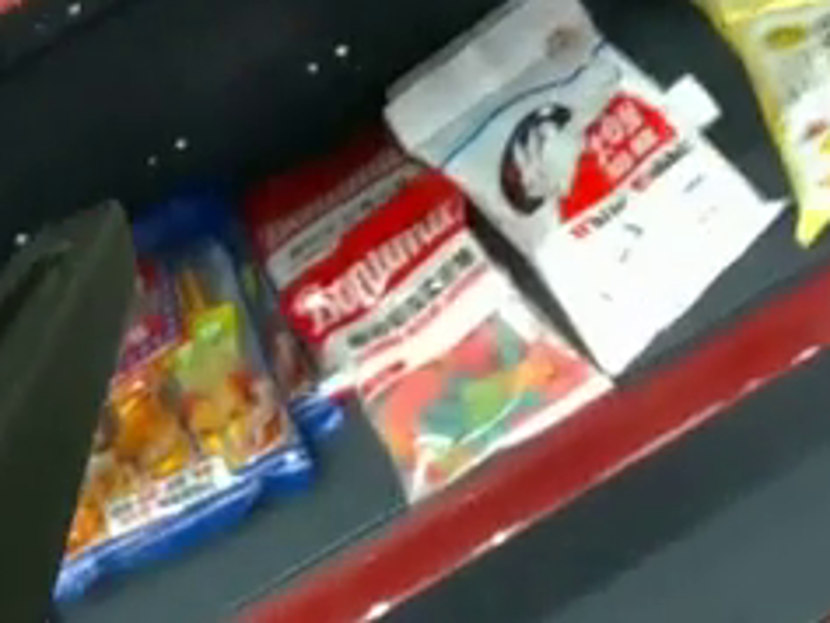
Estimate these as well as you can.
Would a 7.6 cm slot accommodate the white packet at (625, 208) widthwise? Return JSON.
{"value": false}
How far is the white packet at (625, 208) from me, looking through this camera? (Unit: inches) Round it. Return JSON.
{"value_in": 26}
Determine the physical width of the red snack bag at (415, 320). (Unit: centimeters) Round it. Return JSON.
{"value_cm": 11}
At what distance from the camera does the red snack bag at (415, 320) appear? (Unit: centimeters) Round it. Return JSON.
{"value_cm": 65}
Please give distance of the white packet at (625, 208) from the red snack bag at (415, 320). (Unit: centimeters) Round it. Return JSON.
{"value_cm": 13}
